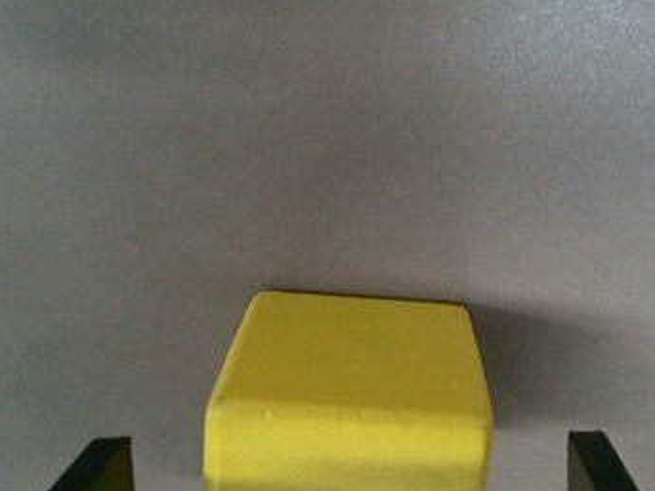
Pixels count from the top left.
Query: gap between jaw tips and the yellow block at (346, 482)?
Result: It's 38 millimeters.
